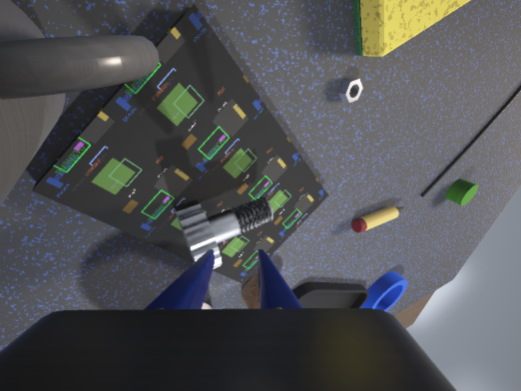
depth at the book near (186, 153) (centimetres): 15.5
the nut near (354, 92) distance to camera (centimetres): 20.9
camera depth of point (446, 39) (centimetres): 24.0
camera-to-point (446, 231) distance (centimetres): 50.9
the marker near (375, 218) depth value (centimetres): 31.0
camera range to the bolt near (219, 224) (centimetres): 15.6
